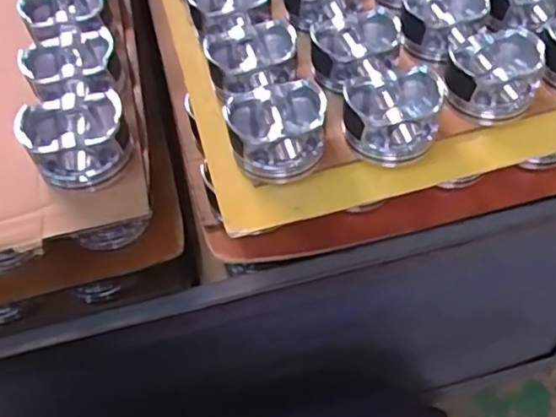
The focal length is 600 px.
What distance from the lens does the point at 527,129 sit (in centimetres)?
52.0

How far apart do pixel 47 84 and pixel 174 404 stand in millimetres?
337

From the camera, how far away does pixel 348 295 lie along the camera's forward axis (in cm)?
54.8

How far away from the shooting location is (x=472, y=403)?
40.90 inches

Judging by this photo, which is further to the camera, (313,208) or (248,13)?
(248,13)

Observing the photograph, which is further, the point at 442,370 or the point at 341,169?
the point at 442,370

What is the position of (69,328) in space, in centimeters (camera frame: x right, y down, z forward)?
(-16.4, 9.5, 48.5)

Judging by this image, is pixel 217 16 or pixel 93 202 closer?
pixel 93 202

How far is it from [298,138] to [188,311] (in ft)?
0.55

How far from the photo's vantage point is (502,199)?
1.860ft

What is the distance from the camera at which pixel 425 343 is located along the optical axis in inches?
28.68

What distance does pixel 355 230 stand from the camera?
556mm

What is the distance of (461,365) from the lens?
2.733ft

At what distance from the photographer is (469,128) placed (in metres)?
0.53

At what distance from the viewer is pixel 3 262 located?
52.9 centimetres

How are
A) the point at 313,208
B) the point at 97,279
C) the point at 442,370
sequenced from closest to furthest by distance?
the point at 313,208, the point at 97,279, the point at 442,370

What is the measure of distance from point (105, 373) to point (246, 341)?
129 mm

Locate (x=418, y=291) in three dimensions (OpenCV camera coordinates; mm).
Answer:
(138, 82, 589)

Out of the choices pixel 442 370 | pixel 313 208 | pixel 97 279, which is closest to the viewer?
pixel 313 208

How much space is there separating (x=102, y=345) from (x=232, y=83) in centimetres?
24.6

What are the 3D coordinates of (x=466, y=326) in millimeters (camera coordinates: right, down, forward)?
(227, 142, 718)

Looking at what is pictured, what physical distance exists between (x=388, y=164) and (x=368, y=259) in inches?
3.26

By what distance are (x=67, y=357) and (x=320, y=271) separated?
0.22 metres
